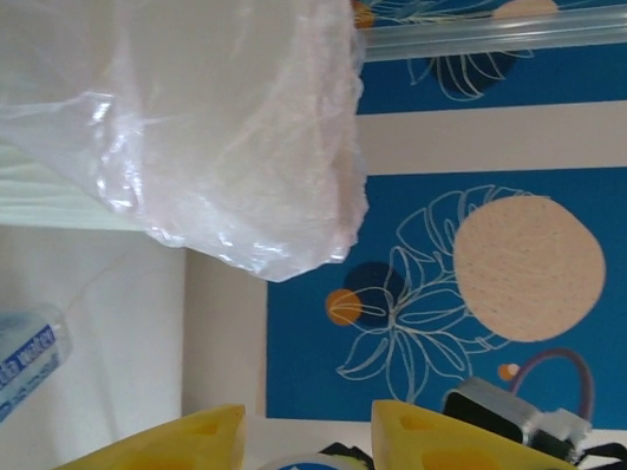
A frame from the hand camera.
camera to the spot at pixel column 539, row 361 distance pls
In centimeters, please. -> Close to 73.8 cm.
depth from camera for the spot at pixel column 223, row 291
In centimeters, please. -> 81.8 cm from the camera.
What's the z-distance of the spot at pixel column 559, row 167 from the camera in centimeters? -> Somewhere near 77.2 cm.
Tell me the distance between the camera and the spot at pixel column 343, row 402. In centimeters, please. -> Roughly 76.4 cm.
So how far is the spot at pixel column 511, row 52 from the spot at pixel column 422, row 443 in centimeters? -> They're about 87.3 cm apart.
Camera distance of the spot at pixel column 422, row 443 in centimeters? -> 7.1 cm from the camera.
